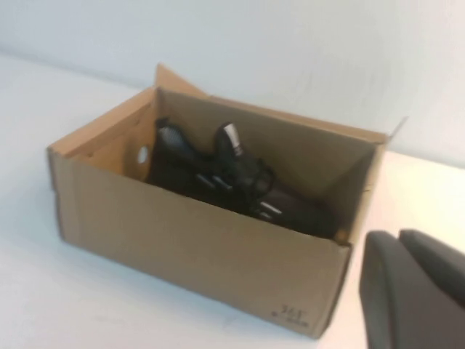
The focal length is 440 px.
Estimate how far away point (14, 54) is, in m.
1.025
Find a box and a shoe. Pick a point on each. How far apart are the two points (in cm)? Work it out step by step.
Box: pixel (182, 243), depth ≈ 42.5 cm
Shoe: pixel (229, 178), depth ≈ 51.4 cm
Gap across the image ≈ 7.9 cm
Depth gap = 51.4 − 42.5 = 8.9 cm
Straight-line distance = √(gap across the image² + depth gap²) = √(7.9² + 8.9²) = 11.9 cm
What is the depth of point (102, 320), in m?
0.428
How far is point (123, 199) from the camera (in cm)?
42.7
